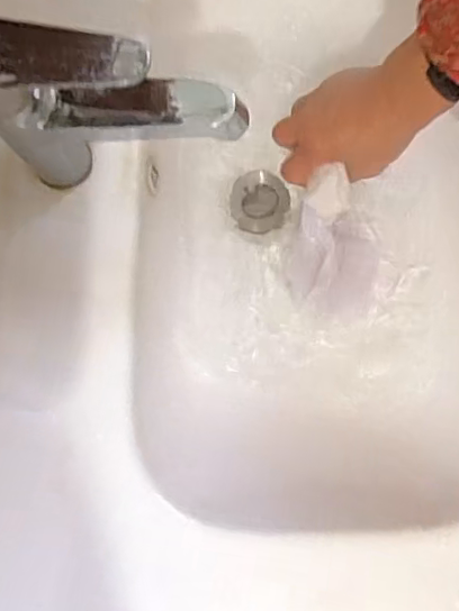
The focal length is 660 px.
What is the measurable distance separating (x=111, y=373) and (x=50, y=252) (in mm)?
100

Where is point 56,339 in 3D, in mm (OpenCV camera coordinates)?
(-122, 22, 492)

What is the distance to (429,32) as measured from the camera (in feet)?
1.278

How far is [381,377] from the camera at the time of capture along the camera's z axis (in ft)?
1.807

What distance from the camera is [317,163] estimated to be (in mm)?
514

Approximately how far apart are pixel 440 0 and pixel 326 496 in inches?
13.95

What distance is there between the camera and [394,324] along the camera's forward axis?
56.1cm

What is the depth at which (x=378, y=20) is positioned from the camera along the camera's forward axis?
0.586 m

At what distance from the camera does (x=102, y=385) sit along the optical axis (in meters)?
0.503

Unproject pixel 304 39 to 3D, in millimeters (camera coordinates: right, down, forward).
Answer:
(73, -259, 606)

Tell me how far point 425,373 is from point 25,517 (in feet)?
1.033

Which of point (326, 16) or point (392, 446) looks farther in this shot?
point (326, 16)

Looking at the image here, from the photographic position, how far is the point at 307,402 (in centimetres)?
55.1

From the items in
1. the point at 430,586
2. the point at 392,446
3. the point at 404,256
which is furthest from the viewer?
the point at 404,256

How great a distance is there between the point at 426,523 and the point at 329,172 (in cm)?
26.7

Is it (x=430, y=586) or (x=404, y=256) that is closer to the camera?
(x=430, y=586)

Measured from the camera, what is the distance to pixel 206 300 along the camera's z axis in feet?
1.937

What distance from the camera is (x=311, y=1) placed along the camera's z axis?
0.581m

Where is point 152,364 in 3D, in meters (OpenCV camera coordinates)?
(-0.061, 0.045, 0.555)

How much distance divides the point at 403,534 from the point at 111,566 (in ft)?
0.643

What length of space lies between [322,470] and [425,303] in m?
0.164

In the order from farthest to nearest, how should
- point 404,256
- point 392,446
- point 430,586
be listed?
point 404,256, point 392,446, point 430,586
